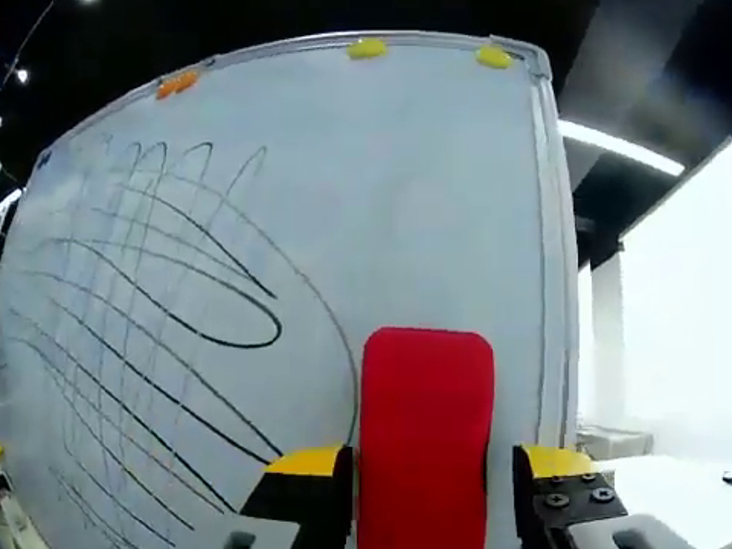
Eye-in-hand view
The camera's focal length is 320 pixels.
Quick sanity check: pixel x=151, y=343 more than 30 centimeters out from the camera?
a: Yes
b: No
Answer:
b
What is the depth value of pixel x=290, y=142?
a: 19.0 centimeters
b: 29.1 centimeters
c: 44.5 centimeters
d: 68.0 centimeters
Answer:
a
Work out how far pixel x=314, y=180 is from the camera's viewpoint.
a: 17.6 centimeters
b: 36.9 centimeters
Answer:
a
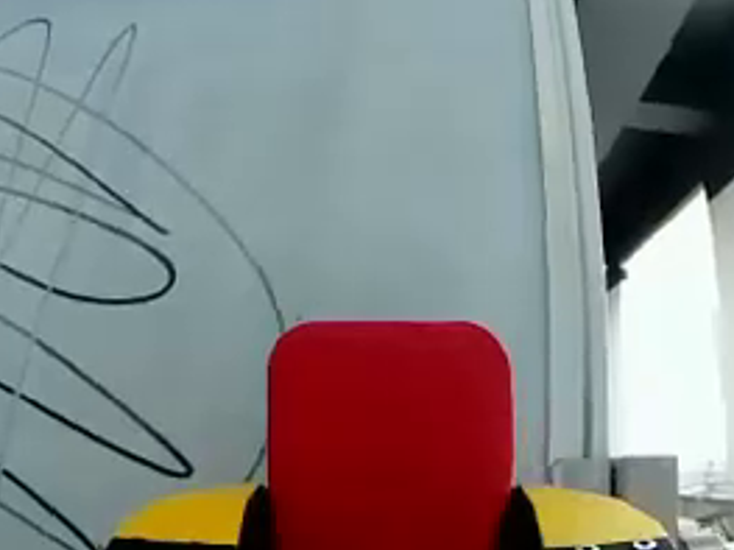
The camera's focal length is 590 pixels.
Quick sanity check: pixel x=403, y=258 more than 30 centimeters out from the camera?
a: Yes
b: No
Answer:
b
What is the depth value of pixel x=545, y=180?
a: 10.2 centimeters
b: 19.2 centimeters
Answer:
b
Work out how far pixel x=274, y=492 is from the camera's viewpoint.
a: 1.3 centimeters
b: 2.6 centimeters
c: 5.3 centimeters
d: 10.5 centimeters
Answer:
d
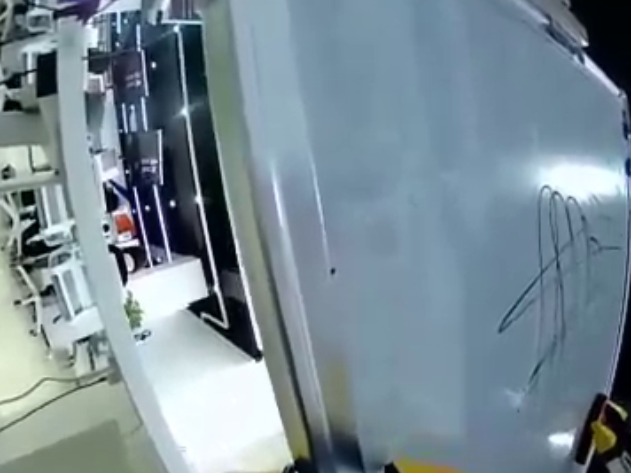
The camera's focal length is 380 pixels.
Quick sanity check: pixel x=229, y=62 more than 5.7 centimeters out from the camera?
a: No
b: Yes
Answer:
b
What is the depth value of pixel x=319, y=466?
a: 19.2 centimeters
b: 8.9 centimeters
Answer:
b
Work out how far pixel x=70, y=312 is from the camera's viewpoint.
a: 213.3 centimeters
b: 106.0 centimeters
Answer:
a
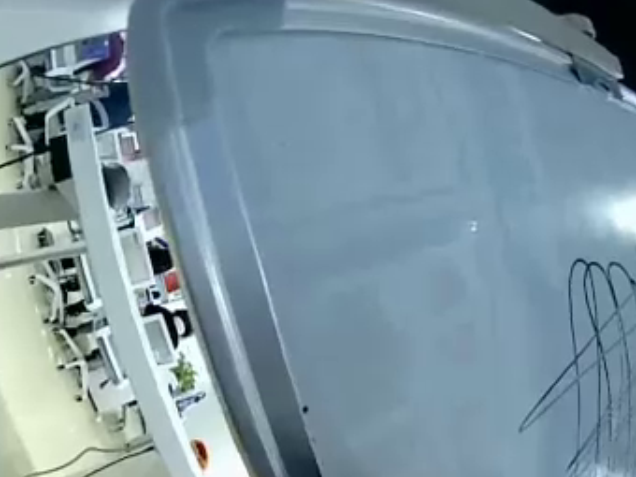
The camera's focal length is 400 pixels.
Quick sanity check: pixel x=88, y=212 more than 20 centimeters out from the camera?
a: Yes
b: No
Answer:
a
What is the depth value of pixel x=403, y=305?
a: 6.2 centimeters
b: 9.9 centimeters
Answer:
b
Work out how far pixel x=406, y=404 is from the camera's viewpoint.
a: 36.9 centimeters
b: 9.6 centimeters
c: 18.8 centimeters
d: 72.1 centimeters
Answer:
b
